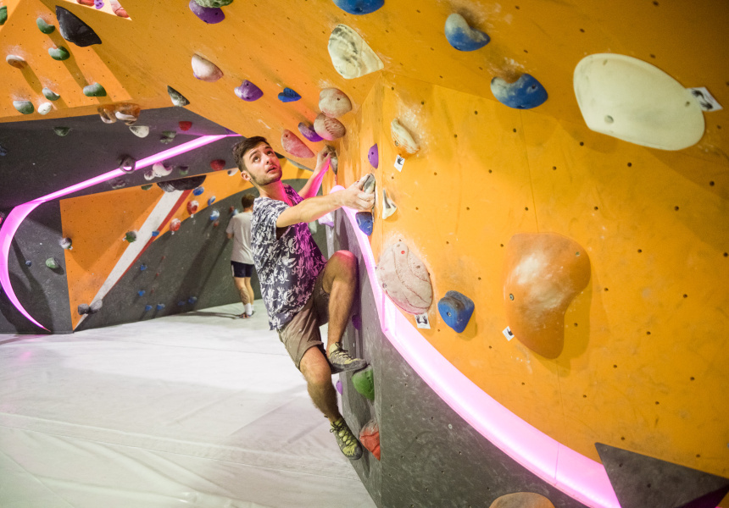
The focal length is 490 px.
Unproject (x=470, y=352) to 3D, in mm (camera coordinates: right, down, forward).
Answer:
(310, 290, 1451)

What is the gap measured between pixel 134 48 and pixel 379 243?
1.55m

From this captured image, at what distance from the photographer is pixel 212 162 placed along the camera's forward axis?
446 centimetres

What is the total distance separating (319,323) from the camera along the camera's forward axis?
2107mm

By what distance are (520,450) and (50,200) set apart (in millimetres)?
4828

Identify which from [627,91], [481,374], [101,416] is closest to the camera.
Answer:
[627,91]

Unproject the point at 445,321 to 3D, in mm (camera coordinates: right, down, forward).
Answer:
(241, 201, 1470)

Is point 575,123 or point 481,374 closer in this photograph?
point 575,123

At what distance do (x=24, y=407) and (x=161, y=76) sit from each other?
214 centimetres

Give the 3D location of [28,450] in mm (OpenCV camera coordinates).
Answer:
(-1643, 964, 2414)

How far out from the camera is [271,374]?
3422 millimetres

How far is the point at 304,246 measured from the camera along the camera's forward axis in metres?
2.07

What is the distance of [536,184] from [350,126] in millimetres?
850

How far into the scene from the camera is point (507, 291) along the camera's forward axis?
50.1 inches

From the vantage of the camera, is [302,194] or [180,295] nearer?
[302,194]

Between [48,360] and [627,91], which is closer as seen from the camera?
[627,91]

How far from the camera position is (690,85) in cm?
83

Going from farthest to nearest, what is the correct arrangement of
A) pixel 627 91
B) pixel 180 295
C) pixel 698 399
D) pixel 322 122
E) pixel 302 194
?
pixel 180 295 → pixel 302 194 → pixel 322 122 → pixel 698 399 → pixel 627 91

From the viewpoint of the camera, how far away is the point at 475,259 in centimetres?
137

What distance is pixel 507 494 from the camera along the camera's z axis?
141cm

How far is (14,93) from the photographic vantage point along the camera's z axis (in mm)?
2781

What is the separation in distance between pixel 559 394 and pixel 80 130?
3.53 meters

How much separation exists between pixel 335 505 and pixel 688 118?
177 centimetres
